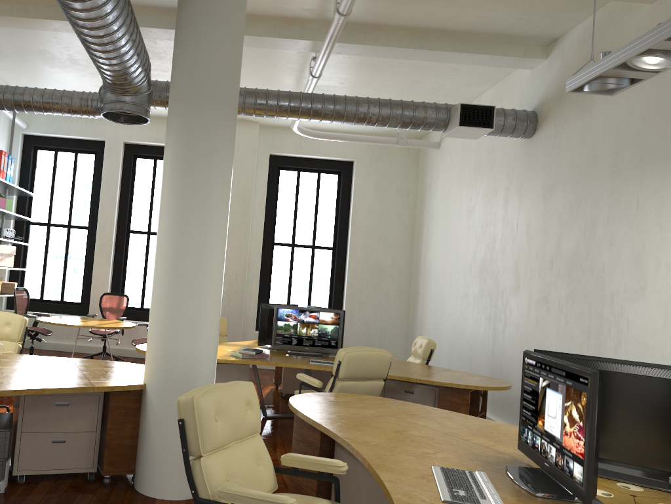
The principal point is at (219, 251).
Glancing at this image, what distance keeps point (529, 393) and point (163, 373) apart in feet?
7.34

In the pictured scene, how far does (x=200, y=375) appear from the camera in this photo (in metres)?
4.05

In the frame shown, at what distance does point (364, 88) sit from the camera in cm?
837

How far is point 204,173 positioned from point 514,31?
4.33m

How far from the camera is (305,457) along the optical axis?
287cm

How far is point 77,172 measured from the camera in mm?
16660

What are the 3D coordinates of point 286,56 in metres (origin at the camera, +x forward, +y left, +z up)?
(7.44, -0.86, 2.50)

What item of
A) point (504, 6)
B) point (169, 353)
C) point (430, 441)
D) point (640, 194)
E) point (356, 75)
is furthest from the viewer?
point (356, 75)

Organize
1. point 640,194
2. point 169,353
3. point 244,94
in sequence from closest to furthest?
point 169,353
point 640,194
point 244,94

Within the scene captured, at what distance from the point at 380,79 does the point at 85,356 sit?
6.60 meters

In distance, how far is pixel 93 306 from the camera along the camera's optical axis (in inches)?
419

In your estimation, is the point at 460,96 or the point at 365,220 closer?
the point at 460,96

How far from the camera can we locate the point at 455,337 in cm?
838

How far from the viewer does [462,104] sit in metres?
6.37

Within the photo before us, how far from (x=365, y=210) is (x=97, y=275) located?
5.06 m

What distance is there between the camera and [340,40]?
654 centimetres

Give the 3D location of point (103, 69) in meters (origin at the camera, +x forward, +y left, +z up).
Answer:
(5.31, 1.06, 1.66)

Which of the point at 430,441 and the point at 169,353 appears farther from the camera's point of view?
the point at 169,353

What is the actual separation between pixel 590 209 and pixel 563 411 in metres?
3.85

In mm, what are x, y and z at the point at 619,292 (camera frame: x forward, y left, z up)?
(5001, -3444, -347)

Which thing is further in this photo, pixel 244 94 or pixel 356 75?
pixel 356 75

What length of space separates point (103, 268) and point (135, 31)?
6300 millimetres

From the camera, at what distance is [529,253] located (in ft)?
21.5
